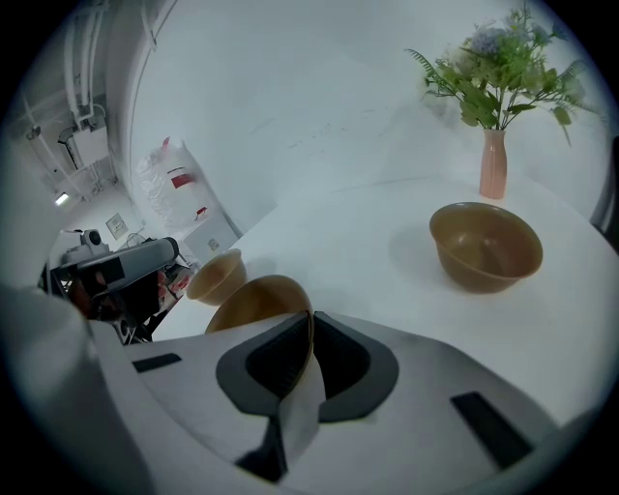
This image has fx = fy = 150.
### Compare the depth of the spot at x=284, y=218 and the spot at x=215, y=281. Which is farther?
The spot at x=284, y=218 lies farther out.

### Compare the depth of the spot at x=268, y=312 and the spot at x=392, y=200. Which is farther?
The spot at x=392, y=200 lies farther out.

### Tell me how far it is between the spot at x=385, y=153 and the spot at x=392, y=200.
Straight line: 16.4 cm.

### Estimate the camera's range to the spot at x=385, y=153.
It's about 34.5 cm away.

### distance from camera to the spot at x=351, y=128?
The camera is 33.7 cm from the spot at x=351, y=128.

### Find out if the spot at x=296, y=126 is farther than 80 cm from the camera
No

